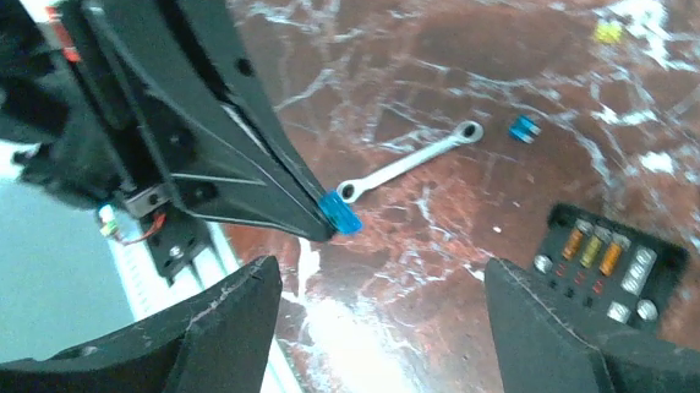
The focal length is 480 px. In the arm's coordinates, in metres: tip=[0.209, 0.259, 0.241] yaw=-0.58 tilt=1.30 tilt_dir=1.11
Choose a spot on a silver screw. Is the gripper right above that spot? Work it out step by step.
Silver screw: at (646, 309)
Where the gripper would land: (498, 344)
Offset right in the picture: about 0.096 m
Offset up in the picture: about 0.014 m
Picture right, in the arm's axes = (cos(yaw), sin(yaw)) = (cos(-0.58), sin(-0.58)) = (0.836, -0.548)
Picture up, in the arm's axes = (-sin(yaw), cos(yaw)) = (0.548, 0.836)
Move = offset right * picture right + offset up * picture up = 0.096 * (0.836, -0.548) + 0.014 * (0.548, 0.836) = (0.088, -0.041) m
New position = tip + move = (0.209, 0.259) + (0.088, -0.041) = (0.297, 0.218) m
Distance to move = sqrt(0.088^2 + (-0.041)^2) = 0.097 m
Lined up (within 0.02 m)? 0.097 >= 0.02, so no
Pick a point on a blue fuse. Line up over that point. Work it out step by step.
Blue fuse: at (334, 207)
Where the gripper would land: (498, 344)
Offset right in the picture: about -0.028 m
Offset up in the picture: about 0.034 m
Picture right, in the arm's axes = (cos(yaw), sin(yaw)) = (cos(-0.58), sin(-0.58)) = (0.836, -0.548)
Picture up, in the arm's axes = (-sin(yaw), cos(yaw)) = (0.548, 0.836)
Move = offset right * picture right + offset up * picture up = -0.028 * (0.836, -0.548) + 0.034 * (0.548, 0.836) = (-0.005, 0.044) m
New position = tip + move = (0.209, 0.259) + (-0.005, 0.044) = (0.204, 0.303) m
Distance to move = sqrt((-0.005)^2 + 0.044^2) = 0.044 m
Lined up before moving (within 0.02 m)? 0.044 >= 0.02, so no
